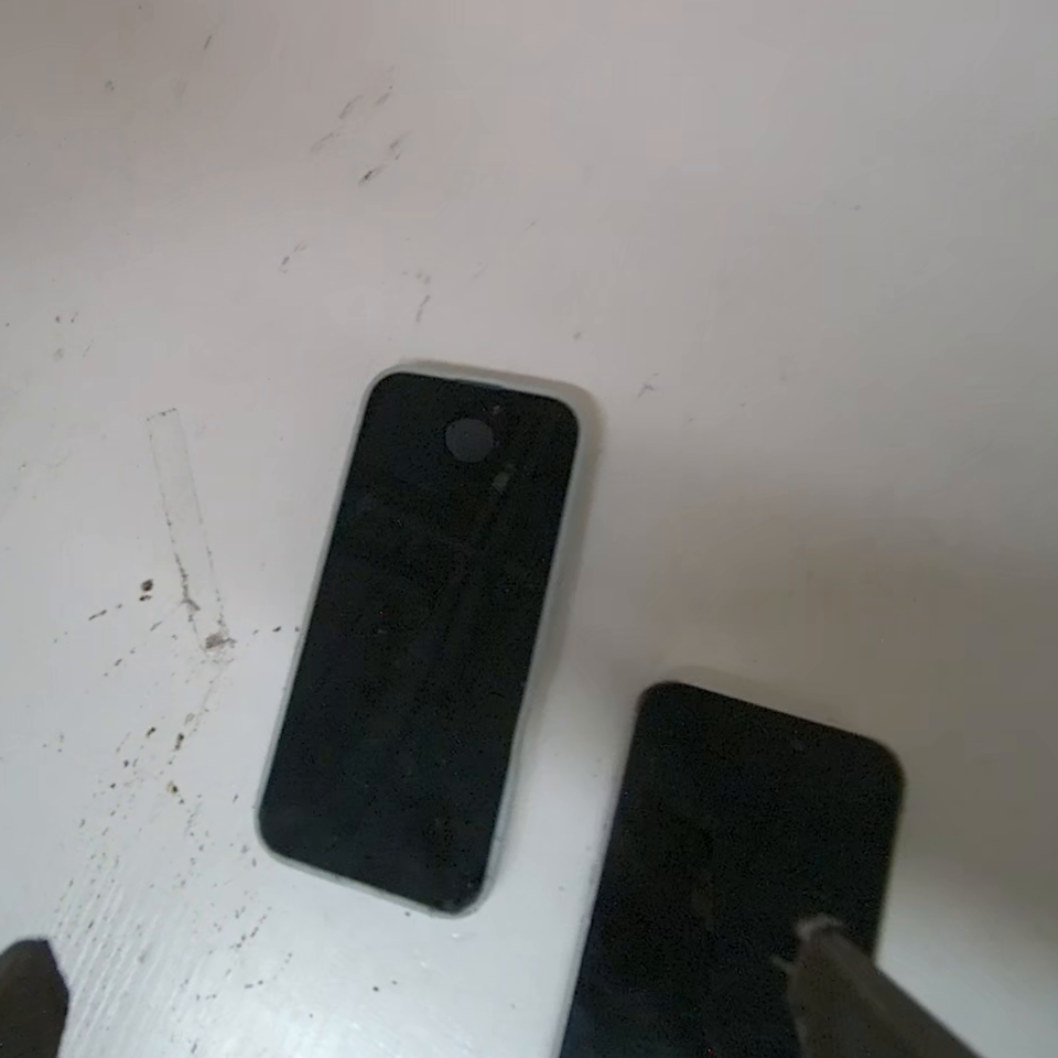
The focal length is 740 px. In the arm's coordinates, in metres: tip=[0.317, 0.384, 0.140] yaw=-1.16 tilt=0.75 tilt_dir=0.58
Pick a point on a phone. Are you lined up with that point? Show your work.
Phone: at (381, 802)
Where the gripper would land if lowered vertically: (488, 874)
Offset right in the image: about -0.030 m
Offset up in the image: about 0.018 m
Image right, in the arm's axes = (cos(yaw), sin(yaw)) = (cos(-1.16), sin(-1.16)) = (0.399, -0.917)
Image up, in the arm's axes = (-sin(yaw), cos(yaw)) = (0.917, 0.399)
Move = offset right * image right + offset up * image up = -0.030 * (0.399, -0.917) + 0.018 * (0.917, 0.399) = (0.005, 0.035) m
New position = tip + move = (0.317, 0.384) + (0.005, 0.035) = (0.322, 0.419) m
Length of the move = sqrt(0.005^2 + 0.035^2) = 0.035 m
Lined up (within 0.02 m)? 0.035 >= 0.02, so no
